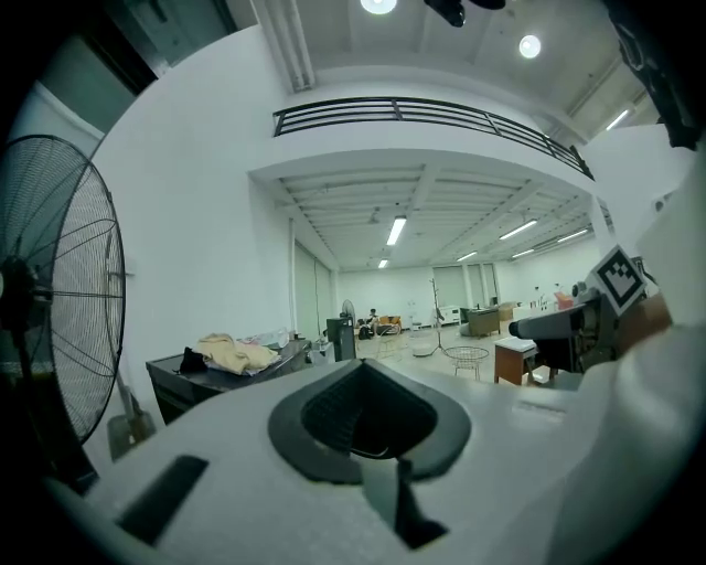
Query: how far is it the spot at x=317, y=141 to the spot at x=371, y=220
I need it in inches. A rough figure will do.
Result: 53 inches
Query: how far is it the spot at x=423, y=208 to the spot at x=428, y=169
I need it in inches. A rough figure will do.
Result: 42 inches
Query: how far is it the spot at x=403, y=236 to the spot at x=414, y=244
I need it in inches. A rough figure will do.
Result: 29 inches
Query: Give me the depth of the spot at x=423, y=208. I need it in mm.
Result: 2716 millimeters
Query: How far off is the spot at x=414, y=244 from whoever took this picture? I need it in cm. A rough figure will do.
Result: 454 centimeters
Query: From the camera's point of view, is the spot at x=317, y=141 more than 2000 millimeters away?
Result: no
